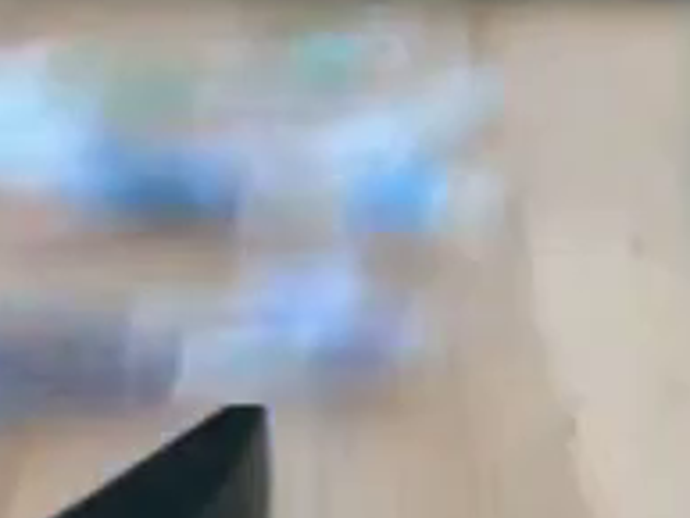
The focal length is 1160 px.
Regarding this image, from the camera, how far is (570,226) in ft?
1.256

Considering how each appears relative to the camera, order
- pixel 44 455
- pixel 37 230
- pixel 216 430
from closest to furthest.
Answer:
pixel 216 430 → pixel 44 455 → pixel 37 230

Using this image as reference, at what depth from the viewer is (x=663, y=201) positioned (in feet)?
1.305

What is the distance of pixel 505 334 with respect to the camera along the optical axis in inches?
13.26

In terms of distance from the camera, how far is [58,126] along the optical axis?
39.2 centimetres

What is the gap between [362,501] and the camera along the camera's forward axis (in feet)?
0.930

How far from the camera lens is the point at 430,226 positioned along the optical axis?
0.367m

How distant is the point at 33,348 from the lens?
0.316 meters

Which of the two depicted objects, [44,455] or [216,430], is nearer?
[216,430]

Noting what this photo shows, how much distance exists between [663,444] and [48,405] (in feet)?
0.531

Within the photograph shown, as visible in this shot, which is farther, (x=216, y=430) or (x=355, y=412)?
(x=355, y=412)

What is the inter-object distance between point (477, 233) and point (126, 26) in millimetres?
193

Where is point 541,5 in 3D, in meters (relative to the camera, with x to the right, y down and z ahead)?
(0.090, -0.116, 0.525)

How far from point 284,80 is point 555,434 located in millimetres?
198

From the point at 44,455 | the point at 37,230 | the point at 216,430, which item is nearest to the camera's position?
the point at 216,430

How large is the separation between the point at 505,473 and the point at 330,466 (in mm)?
45

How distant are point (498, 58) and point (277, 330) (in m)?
0.206

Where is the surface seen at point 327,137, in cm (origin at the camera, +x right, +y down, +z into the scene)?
(-0.6, -4.2, 39.6)

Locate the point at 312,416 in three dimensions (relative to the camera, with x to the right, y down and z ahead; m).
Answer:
(-0.008, 0.041, 0.306)

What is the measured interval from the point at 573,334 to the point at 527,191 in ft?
0.251

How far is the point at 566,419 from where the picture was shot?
309 millimetres

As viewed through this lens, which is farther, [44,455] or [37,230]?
[37,230]

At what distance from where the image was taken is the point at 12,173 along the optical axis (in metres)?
0.379
